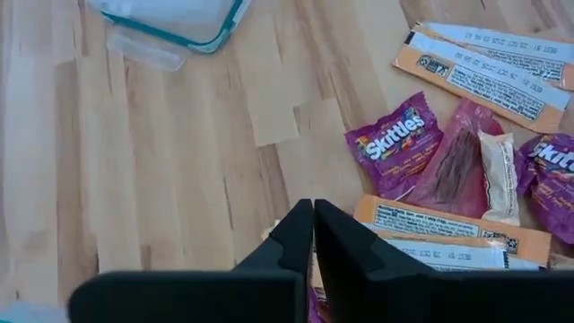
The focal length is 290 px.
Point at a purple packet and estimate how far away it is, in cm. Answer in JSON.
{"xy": [393, 144], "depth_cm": 25.2}
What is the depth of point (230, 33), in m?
0.315
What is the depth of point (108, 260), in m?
0.289
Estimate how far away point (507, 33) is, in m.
0.268
